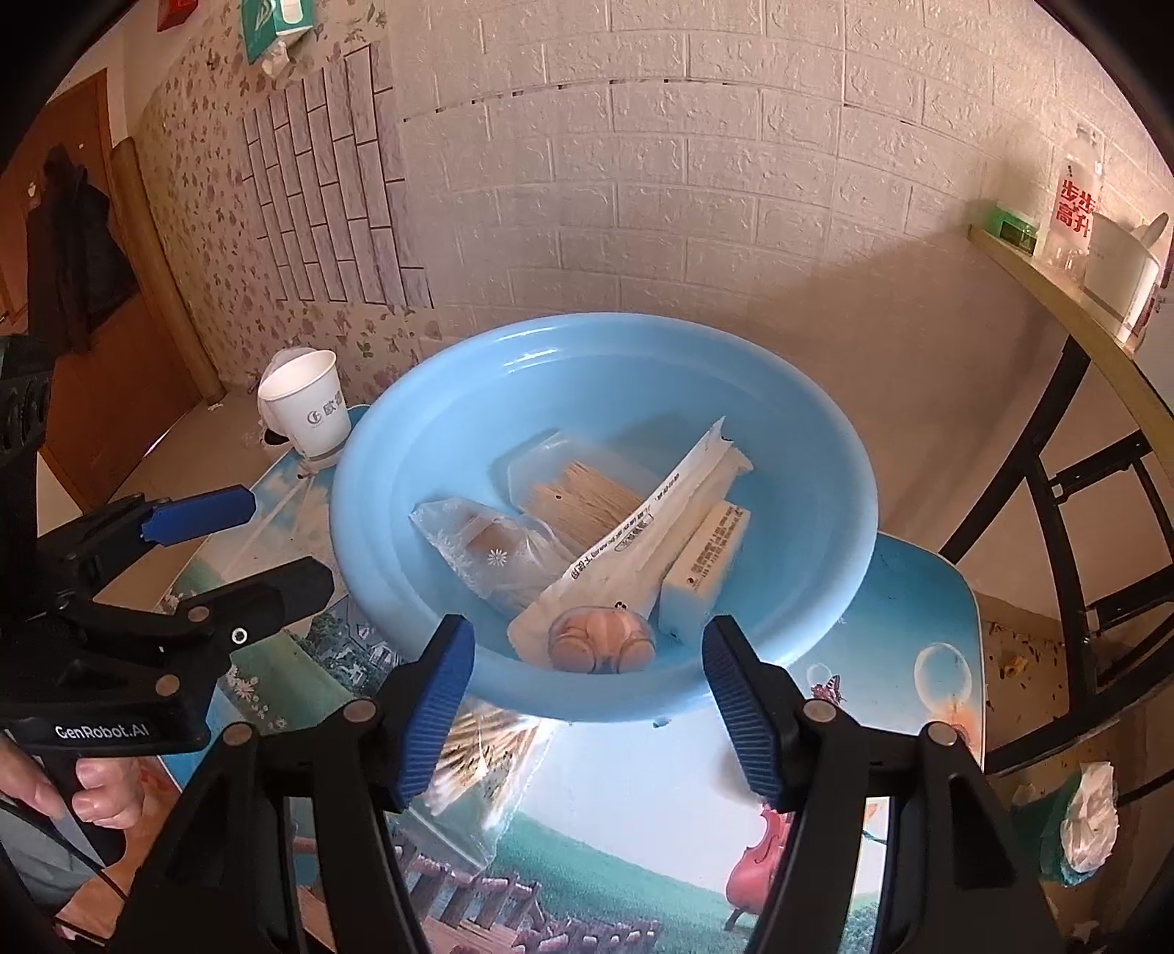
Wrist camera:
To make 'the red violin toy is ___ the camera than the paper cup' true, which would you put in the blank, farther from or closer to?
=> Closer to
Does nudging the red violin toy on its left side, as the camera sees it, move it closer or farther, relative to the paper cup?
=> Farther
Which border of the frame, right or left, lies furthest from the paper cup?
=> Right
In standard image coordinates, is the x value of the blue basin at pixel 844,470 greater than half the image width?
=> Yes
